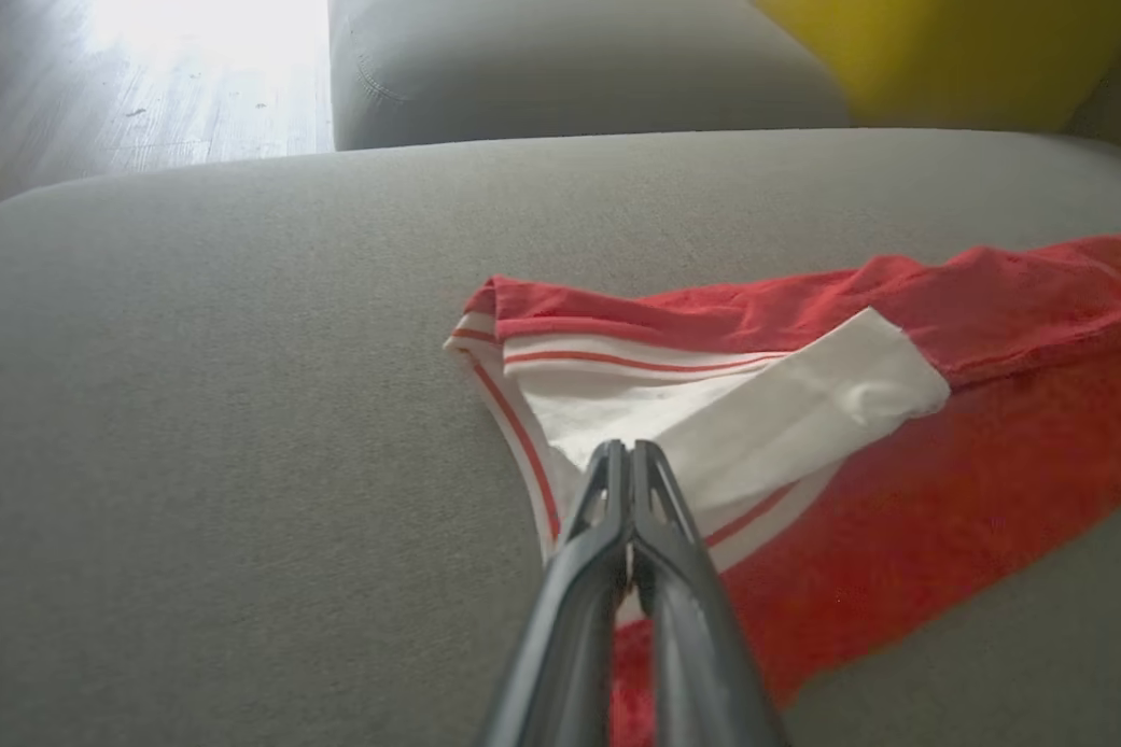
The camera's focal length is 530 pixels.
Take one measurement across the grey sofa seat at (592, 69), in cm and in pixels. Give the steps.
Physical size ≈ 54.2 cm
Endpoints: (332, 75), (819, 64)
Size in the image = √((819 - 332)² + (75 - 64)²) = 487 px
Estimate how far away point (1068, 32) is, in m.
0.568
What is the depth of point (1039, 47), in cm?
57.6
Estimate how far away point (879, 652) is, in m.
0.174
